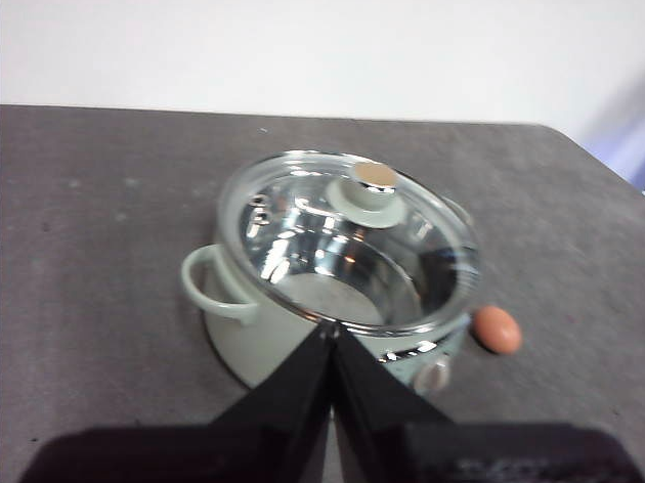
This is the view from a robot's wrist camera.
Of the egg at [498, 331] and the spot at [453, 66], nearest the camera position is the egg at [498, 331].
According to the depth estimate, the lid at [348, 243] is 524 millimetres from the camera.
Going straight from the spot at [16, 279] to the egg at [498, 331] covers 493 millimetres.
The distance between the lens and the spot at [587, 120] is 1189 millimetres.
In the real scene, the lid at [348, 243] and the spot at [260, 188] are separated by 139 millimetres, point to point.
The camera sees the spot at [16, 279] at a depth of 457 millimetres.
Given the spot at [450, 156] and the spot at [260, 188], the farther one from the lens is the spot at [450, 156].
